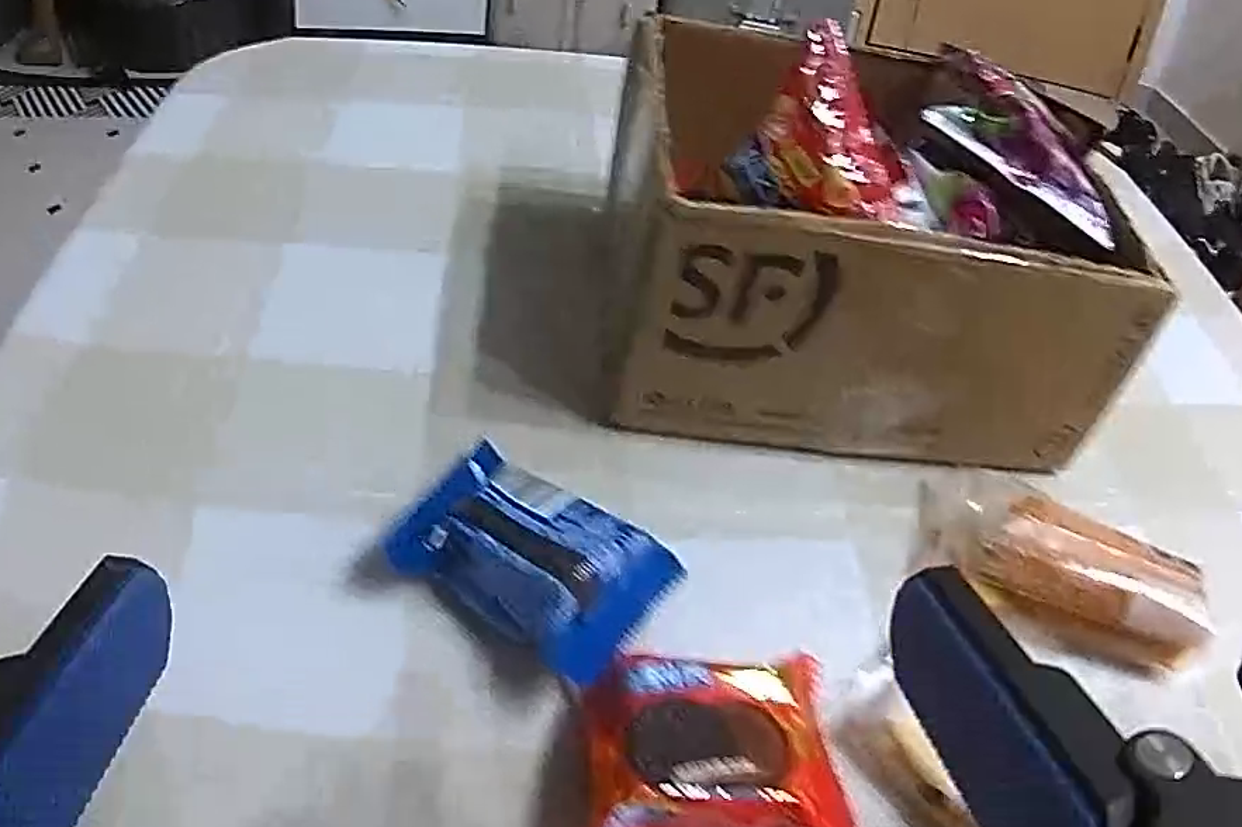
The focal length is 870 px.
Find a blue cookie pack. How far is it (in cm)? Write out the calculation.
Position in the image: (509, 547)
Opposite edges: (429, 493), (637, 626)
Span in pixels = sqrt((637 - 429)^2 + (626 - 493)^2) = 247 px
Actual span: about 8.3 cm
Distance = focal length * actual span / span in pixels = 870 * 8.3 / 247 = 29.2 cm
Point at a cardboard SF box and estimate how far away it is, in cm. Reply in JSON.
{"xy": [751, 325], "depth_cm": 31.6}
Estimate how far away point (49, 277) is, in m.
0.39
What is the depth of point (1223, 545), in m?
0.31
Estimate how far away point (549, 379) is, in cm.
37.8
